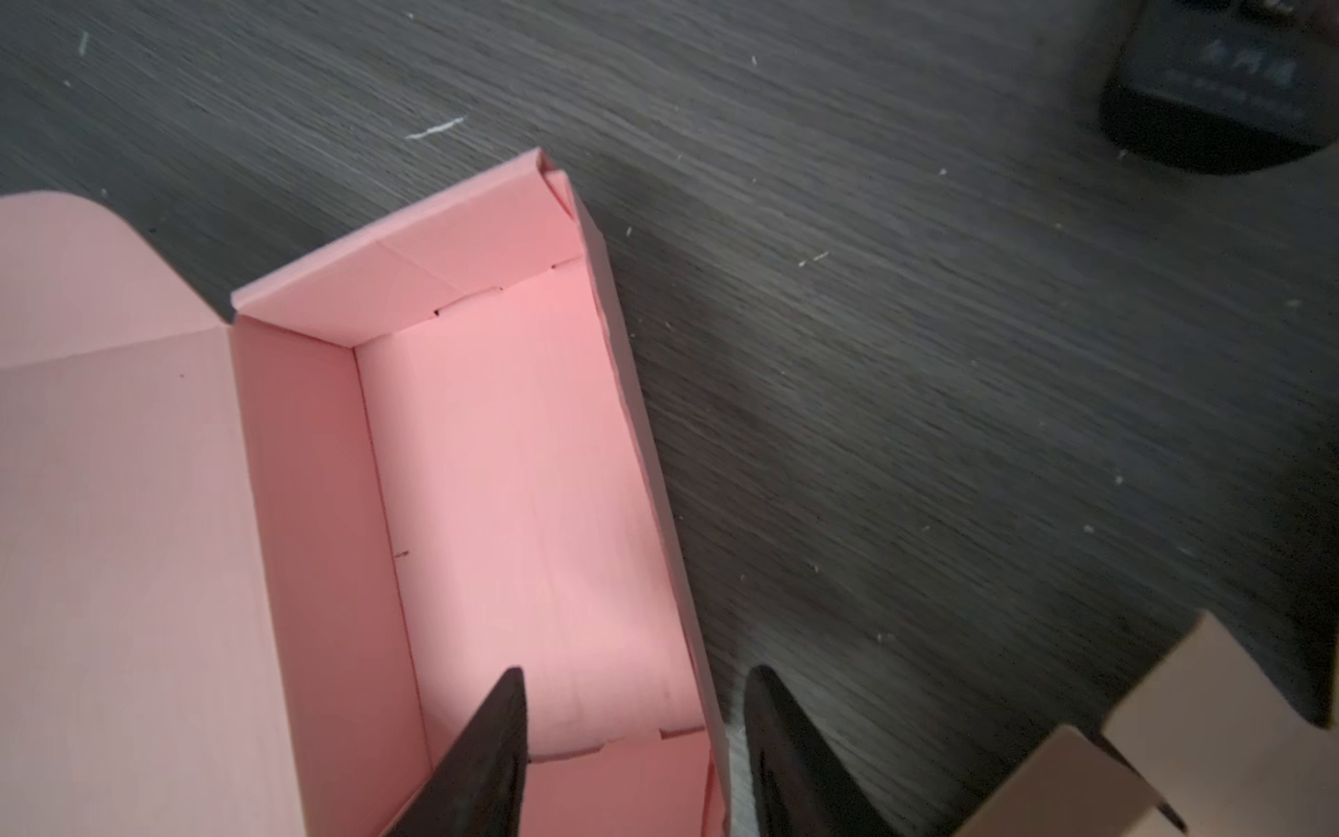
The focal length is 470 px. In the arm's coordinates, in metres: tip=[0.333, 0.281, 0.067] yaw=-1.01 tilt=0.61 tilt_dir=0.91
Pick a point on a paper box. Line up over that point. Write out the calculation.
Paper box: at (332, 507)
Where the gripper would land: (673, 618)
Offset right in the image ≈ -0.103 m
Offset up in the image ≈ 0.032 m
Image right, in the arm's axes = (cos(yaw), sin(yaw)) = (cos(-1.01), sin(-1.01)) = (0.532, -0.847)
Image up, in the arm's axes = (-sin(yaw), cos(yaw)) = (0.847, 0.532)
Move = offset right * image right + offset up * image up = -0.103 * (0.532, -0.847) + 0.032 * (0.847, 0.532) = (-0.028, 0.104) m
Goal = tip + move = (0.333, 0.281) + (-0.028, 0.104) = (0.305, 0.385) m
Length of the move = sqrt((-0.028)^2 + 0.104^2) = 0.108 m
Lined up before moving (within 0.02 m)? 0.108 >= 0.02, so no
